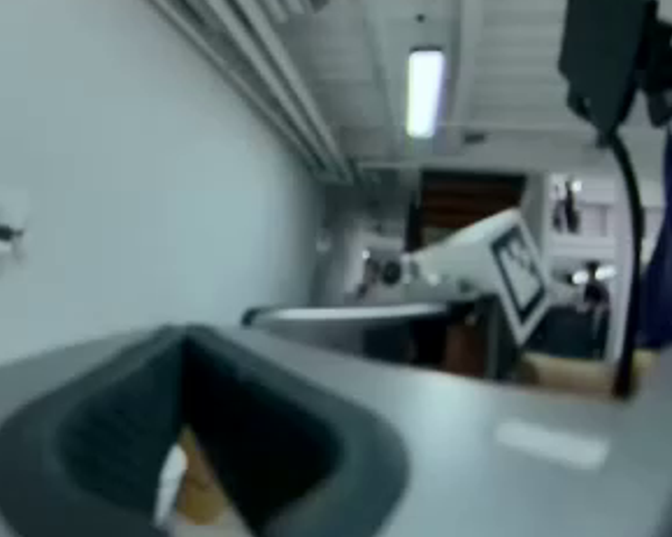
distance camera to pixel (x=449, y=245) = 0.23 meters
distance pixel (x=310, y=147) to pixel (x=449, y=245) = 3.59 meters
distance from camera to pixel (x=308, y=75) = 2.74 meters
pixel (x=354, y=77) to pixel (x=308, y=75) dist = 0.39 meters
